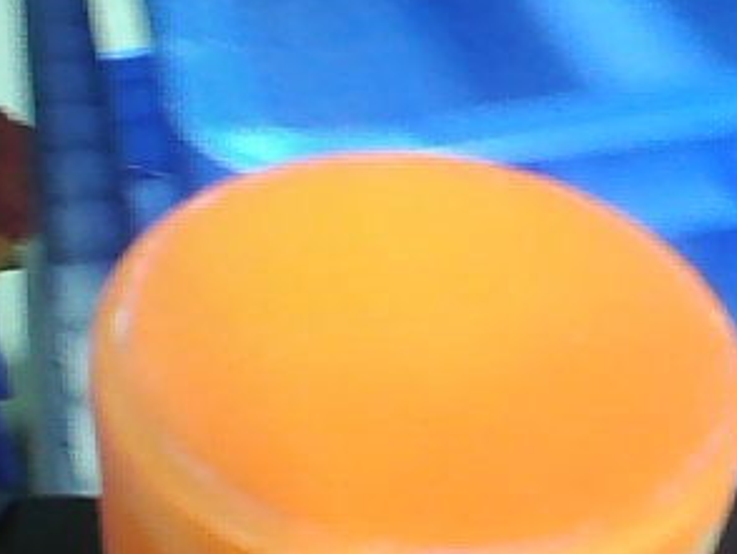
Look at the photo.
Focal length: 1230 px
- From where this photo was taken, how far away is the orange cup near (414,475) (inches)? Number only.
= 3.1
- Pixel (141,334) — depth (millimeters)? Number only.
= 85
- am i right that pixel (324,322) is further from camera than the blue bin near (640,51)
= Nope.
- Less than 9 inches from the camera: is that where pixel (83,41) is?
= Nope.
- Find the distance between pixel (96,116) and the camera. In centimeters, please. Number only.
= 52.7
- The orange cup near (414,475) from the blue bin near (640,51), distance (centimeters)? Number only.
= 49.6
